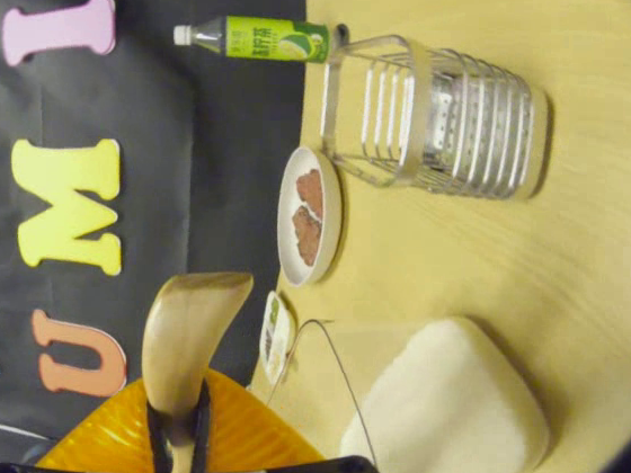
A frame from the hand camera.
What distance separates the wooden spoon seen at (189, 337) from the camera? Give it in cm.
10.6 cm
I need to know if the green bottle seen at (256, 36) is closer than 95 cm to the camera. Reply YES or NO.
YES
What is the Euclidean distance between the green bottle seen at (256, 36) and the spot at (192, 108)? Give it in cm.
34.3 cm
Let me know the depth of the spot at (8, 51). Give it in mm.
479 mm
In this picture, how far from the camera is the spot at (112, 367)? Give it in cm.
83.5 cm
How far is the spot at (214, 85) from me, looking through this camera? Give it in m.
0.665 m
